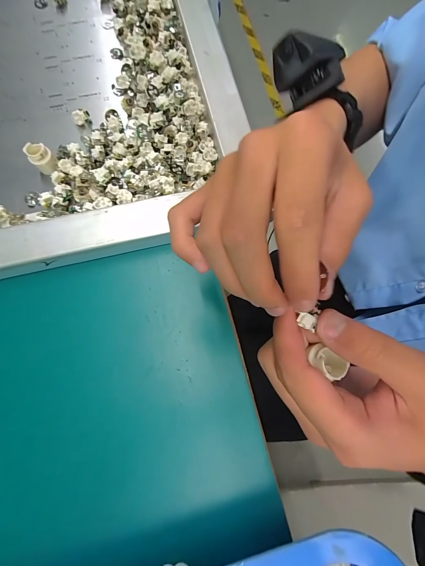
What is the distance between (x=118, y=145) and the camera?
26.1 centimetres

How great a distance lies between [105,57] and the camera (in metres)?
0.304

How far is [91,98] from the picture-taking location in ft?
0.945

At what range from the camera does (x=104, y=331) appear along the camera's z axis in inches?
17.52

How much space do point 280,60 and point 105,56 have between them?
0.243m

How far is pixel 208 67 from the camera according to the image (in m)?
0.271

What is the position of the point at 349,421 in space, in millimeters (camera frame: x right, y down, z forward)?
(64, 64, 118)

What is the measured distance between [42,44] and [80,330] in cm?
39.3

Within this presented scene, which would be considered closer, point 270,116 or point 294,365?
point 294,365

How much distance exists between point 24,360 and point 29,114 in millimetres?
338

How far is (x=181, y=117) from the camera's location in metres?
0.269

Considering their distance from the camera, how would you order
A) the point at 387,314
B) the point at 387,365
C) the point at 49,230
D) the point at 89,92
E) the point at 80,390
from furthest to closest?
1. the point at 80,390
2. the point at 89,92
3. the point at 387,314
4. the point at 49,230
5. the point at 387,365

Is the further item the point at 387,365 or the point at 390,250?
the point at 390,250

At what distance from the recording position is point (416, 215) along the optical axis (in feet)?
0.780

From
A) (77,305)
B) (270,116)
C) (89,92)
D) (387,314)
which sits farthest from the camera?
(270,116)

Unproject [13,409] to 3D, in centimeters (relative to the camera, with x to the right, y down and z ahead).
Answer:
(-27.2, 17.3, 34.7)

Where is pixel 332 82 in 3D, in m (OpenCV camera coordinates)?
(0.088, -0.146, 0.186)

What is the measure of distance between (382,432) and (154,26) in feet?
1.350

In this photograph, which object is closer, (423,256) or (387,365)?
(387,365)

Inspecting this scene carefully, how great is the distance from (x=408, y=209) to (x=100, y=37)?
0.405 metres

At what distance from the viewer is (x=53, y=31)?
31.2 cm

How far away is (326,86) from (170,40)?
20.5 cm

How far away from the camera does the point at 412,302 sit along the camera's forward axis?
24.1 centimetres
